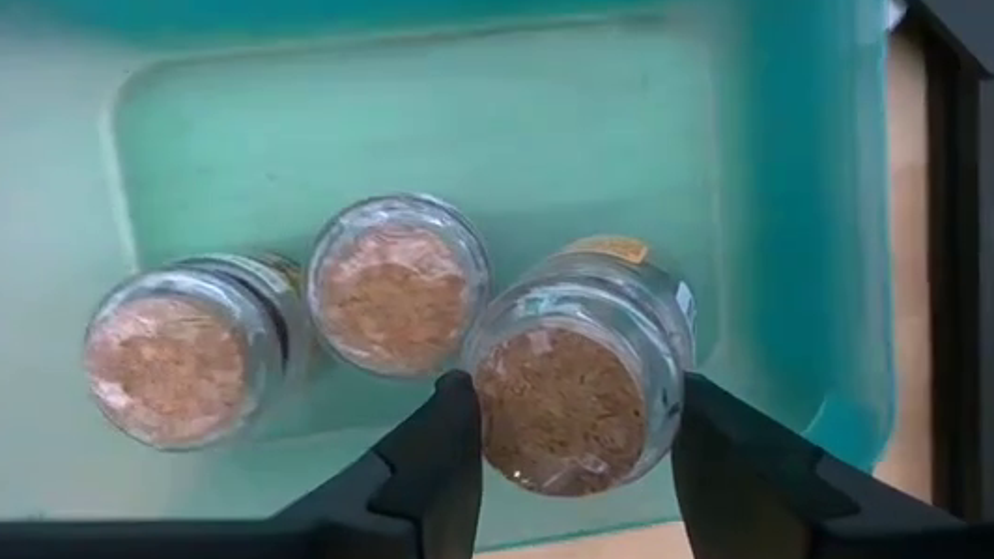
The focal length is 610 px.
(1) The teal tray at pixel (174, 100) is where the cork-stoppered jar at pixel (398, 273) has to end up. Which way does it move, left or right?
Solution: Left.
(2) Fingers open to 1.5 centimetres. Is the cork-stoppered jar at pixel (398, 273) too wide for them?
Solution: Yes.
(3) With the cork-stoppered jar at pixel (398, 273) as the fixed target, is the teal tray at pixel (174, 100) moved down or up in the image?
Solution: Down.
